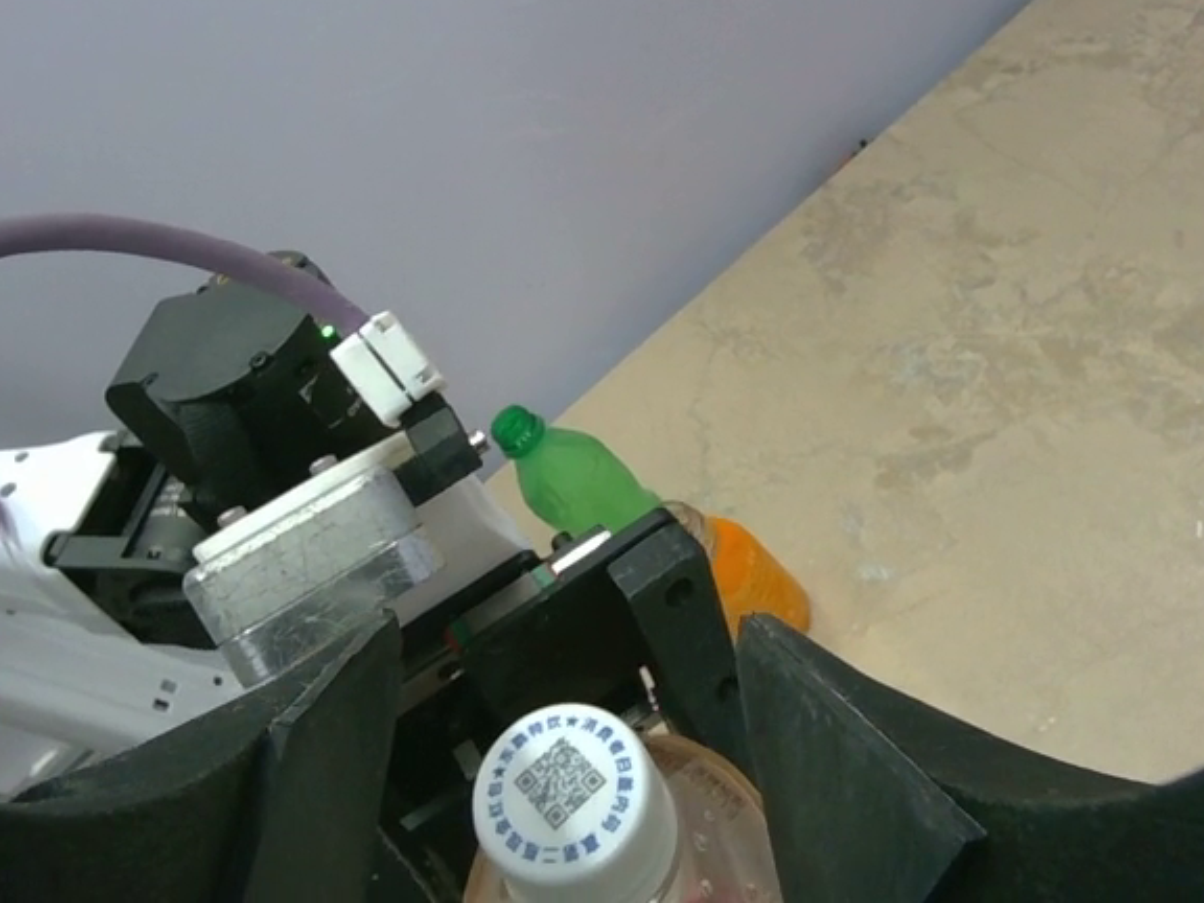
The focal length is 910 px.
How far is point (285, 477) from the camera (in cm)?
24.8
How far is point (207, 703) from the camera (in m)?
0.48
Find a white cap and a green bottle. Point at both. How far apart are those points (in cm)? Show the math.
White cap: pixel (575, 814), depth ≈ 13.6 cm
Green bottle: pixel (575, 479), depth ≈ 55.6 cm
Difference across the image ≈ 1.9 cm
Depth difference = 55.6 − 13.6 = 42.0 cm
Straight-line distance = √(difference across the image² + depth difference²) = √(1.9² + 42.0²) = 42.0 cm
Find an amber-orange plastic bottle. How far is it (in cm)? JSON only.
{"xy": [759, 590], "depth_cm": 48.8}
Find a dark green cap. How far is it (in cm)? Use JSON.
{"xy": [519, 427], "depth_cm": 54.5}
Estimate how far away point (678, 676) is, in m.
0.22
